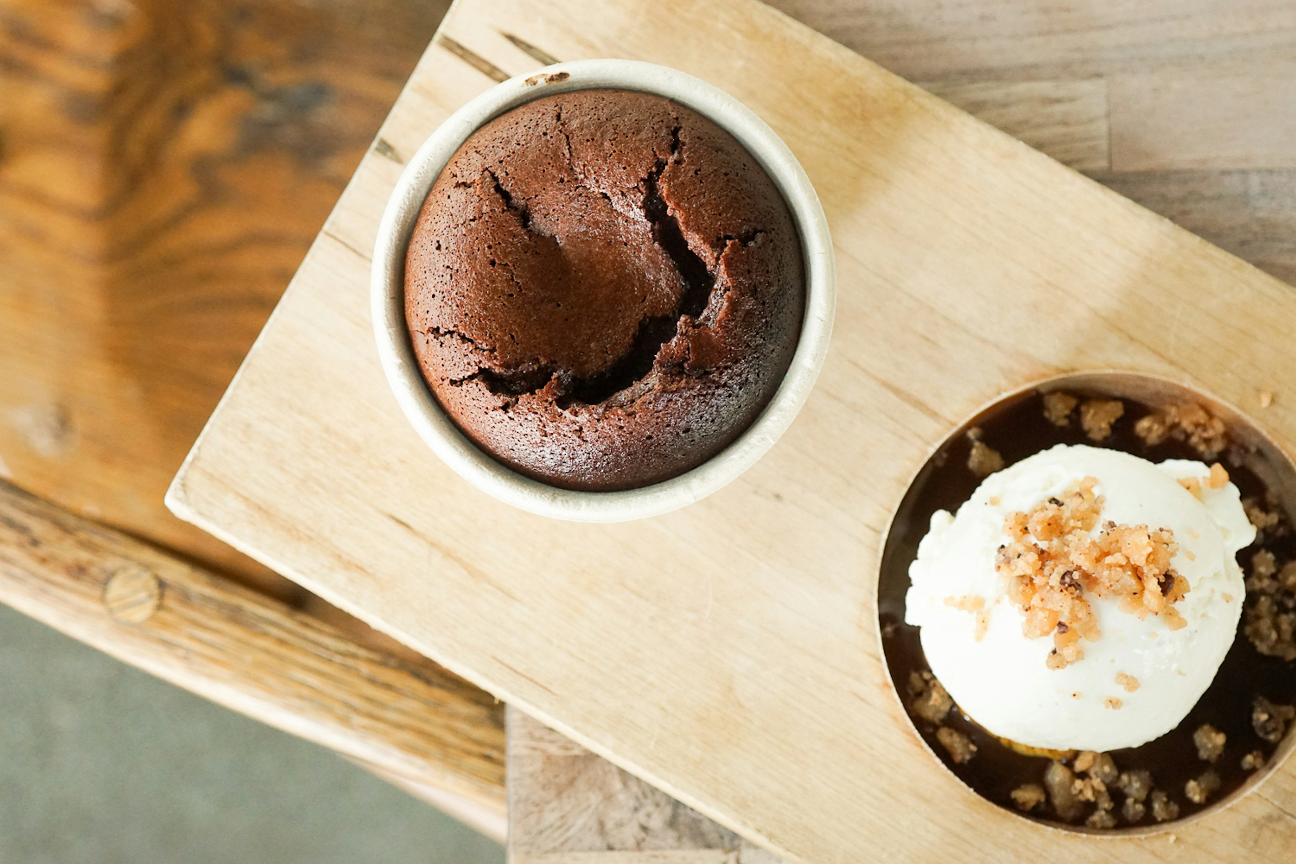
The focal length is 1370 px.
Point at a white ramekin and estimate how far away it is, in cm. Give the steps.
Position in the image: (406, 355)
Opposite edges: (398, 398), (806, 184)
Span in pixels = √((806 − 398)² + (398 − 184)²) = 461 px
True span ≈ 8.7 cm
Depth = focal length × true span ÷ span in pixels = 1370 × 8.7 ÷ 461 = 25.9 cm
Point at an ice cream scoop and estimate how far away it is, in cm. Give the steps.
Position in the image: (1125, 644)
Opposite edges: (928, 662), (1252, 540)
Span in pixels = √((1252 − 928)² + (662 − 540)²) = 346 px
True span ≈ 7.1 cm
Depth = focal length × true span ÷ span in pixels = 1370 × 7.1 ÷ 346 = 28.1 cm
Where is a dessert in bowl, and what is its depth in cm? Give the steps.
Position in the image: (601, 290)
Opposite edges: (427, 438), (780, 143)
Span in pixels = √((780 − 427)² + (438 − 143)²) = 460 px
True span ≈ 8.4 cm
Depth = focal length × true span ÷ span in pixels = 1370 × 8.4 ÷ 460 = 25.0 cm
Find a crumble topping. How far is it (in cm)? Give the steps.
Position in the image: (1084, 569)
Opposite edges: (996, 559), (1187, 584)
Span in pixels = √((1187 − 996)² + (584 − 559)²) = 193 px
True span ≈ 3.8 cm
Depth = focal length × true span ÷ span in pixels = 1370 × 3.8 ÷ 193 = 27.0 cm
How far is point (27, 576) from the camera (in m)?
0.349
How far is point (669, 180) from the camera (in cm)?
24.7
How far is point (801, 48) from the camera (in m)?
0.309
